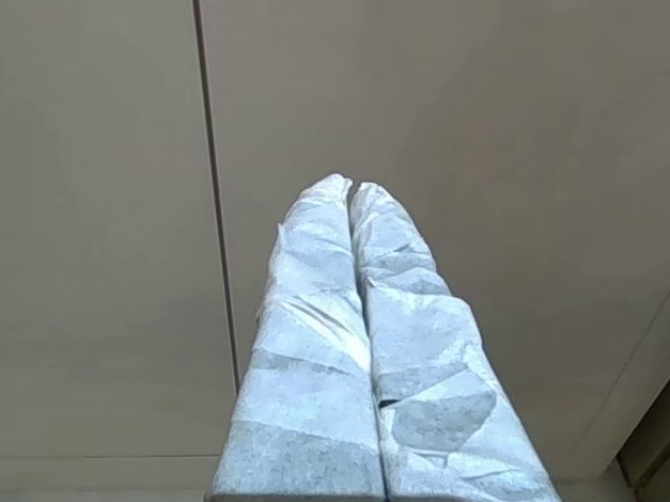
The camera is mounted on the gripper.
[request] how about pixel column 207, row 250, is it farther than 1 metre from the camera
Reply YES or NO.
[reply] NO
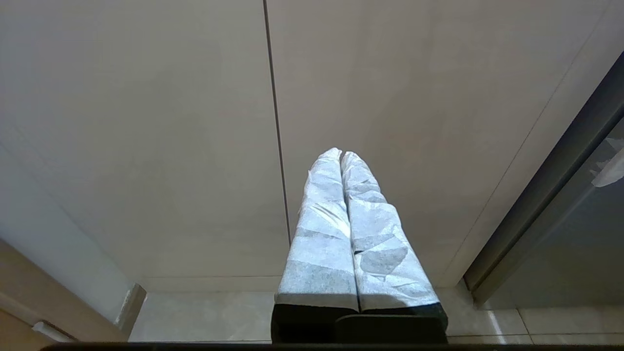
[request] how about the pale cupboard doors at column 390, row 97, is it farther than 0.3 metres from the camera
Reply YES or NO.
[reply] YES
